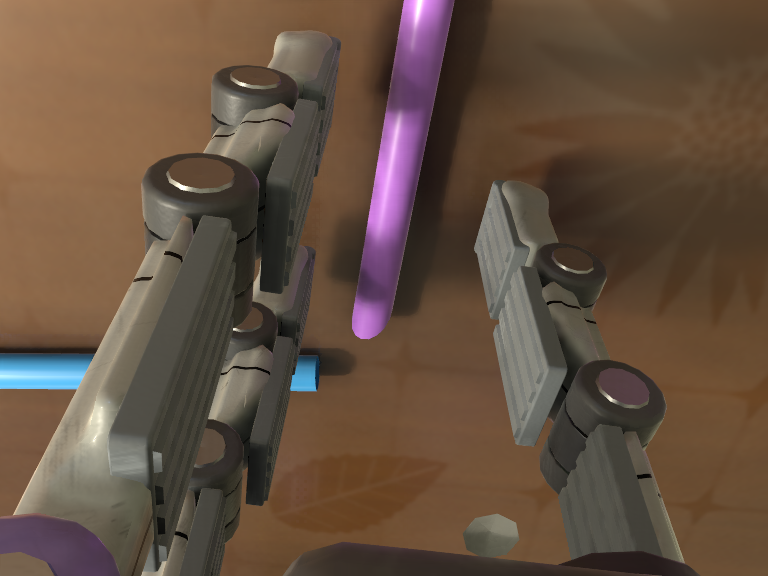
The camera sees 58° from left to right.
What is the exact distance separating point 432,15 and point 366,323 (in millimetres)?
84

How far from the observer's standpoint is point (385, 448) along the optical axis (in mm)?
237

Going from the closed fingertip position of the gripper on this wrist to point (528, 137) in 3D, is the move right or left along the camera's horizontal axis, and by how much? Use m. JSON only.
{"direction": "right", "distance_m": 0.032}

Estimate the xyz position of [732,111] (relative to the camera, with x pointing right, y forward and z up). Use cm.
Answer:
(8.6, 17.0, 4.3)

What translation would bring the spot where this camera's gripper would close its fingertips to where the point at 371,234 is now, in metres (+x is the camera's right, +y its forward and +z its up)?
(-0.008, 0.027, 0.005)

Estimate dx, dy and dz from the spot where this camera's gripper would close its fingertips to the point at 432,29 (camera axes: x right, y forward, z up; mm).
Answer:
(6, -3, 47)

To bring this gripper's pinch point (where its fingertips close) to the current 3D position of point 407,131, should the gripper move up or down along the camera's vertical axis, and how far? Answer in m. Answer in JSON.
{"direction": "up", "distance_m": 0.028}

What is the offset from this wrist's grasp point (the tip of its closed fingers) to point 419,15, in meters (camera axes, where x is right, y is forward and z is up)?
(0.003, -0.005, 0.050)

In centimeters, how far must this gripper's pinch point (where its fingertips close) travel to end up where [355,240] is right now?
4.1

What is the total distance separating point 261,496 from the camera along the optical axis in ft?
0.444

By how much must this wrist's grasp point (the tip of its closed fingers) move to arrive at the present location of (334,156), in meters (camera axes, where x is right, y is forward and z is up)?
(-0.017, 0.025, 0.025)

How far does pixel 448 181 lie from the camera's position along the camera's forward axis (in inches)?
7.16

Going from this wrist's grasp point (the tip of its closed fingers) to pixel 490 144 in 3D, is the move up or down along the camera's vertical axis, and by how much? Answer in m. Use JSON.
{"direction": "up", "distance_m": 0.028}

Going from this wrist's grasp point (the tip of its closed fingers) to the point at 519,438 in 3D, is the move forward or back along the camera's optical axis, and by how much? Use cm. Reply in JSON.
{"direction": "back", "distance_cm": 3.0}

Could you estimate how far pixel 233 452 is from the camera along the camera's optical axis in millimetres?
122

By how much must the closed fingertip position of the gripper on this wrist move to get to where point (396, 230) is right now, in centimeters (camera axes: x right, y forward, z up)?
(-0.1, 2.4, 0.6)

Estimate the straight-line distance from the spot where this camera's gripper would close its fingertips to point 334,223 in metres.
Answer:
0.041

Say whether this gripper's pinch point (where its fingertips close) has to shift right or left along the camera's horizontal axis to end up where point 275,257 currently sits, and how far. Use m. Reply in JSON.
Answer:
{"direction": "left", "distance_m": 0.020}
